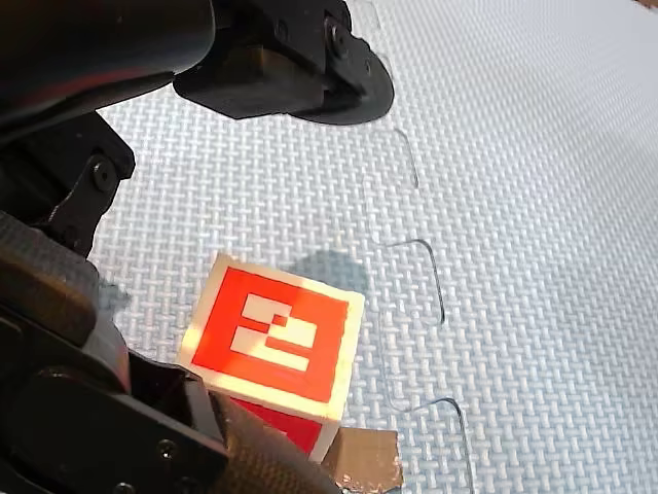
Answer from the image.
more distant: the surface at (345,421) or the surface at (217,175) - The surface at (217,175).
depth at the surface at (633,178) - 26.4 centimeters.
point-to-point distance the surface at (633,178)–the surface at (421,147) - 10.7 centimeters.
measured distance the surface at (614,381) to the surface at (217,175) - 13.9 centimeters.
